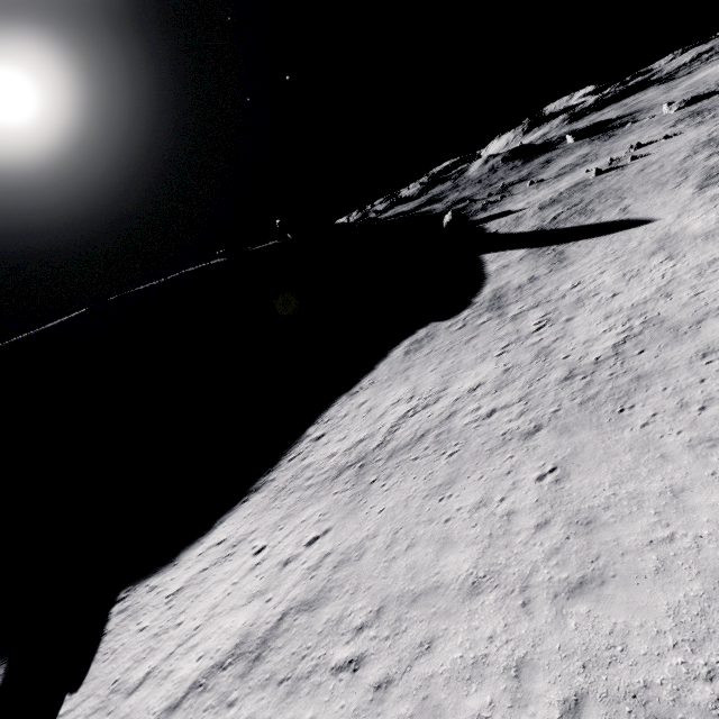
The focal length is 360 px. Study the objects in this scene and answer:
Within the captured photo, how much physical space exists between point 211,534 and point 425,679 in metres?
16.6

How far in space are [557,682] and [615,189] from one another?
162 ft

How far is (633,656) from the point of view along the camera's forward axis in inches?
264

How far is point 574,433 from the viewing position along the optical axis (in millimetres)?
12703

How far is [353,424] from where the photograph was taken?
23.8 metres

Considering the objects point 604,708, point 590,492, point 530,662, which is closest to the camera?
point 604,708

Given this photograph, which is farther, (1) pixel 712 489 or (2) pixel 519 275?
(2) pixel 519 275

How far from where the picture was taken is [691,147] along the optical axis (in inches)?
1582

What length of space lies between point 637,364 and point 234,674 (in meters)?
18.3

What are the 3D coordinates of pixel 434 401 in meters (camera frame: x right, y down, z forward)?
(4.26, 2.40, 20.52)

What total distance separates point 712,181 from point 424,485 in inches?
1413

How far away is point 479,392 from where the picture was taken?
62.1 ft

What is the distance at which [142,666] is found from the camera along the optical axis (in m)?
14.2

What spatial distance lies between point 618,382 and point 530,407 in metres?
3.30

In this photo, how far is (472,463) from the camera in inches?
556

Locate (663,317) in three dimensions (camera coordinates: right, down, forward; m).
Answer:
(14.20, -1.97, 16.80)

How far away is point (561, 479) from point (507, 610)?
14.5 ft

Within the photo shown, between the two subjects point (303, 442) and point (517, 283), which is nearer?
point (303, 442)

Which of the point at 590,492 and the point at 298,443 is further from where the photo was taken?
the point at 298,443

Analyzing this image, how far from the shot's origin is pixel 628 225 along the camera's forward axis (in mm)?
31516

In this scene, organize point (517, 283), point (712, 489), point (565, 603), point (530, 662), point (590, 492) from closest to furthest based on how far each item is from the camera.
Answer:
point (530, 662) → point (565, 603) → point (712, 489) → point (590, 492) → point (517, 283)

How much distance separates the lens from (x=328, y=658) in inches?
394

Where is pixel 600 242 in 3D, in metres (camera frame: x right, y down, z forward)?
(21.22, -10.34, 31.66)
